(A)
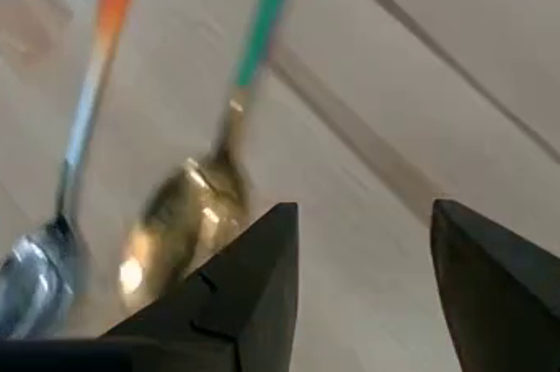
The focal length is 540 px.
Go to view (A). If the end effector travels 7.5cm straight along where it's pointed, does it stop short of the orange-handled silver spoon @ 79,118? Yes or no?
Yes

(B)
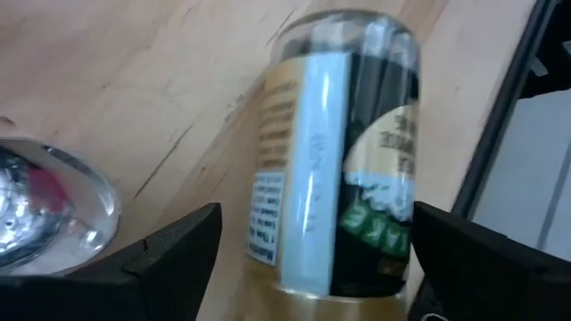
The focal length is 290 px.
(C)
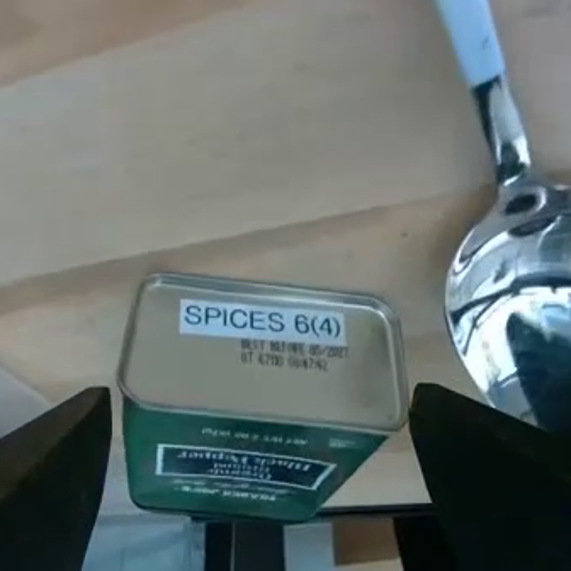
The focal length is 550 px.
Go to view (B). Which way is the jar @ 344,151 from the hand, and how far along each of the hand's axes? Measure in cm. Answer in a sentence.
For the tool tip to get to the jar @ 344,151, move it 0.5cm right, 3.1cm up and 2.0cm back.

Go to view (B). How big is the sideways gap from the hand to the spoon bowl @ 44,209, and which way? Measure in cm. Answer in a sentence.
The left-right offset of the spoon bowl @ 44,209 with respect to the end effector is 7.5cm left.

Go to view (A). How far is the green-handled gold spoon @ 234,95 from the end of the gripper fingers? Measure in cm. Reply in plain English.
Straight-line range from the fingertips to the green-handled gold spoon @ 234,95: 11.2cm.

